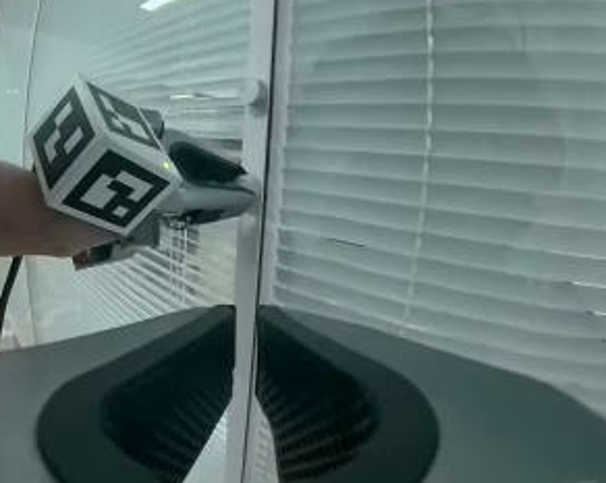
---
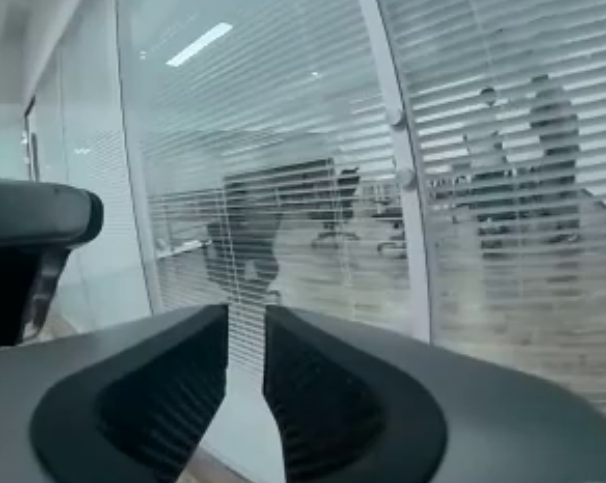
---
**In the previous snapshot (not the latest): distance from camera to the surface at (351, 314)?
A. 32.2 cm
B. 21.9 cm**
A. 32.2 cm

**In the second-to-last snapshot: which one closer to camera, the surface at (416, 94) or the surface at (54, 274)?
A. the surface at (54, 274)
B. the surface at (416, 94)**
B. the surface at (416, 94)

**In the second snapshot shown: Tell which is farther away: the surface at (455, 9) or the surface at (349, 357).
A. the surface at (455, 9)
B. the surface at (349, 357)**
A. the surface at (455, 9)

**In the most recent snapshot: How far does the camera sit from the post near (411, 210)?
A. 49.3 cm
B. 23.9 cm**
A. 49.3 cm

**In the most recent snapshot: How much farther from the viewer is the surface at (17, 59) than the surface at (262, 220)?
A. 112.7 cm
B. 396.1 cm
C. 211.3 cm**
A. 112.7 cm

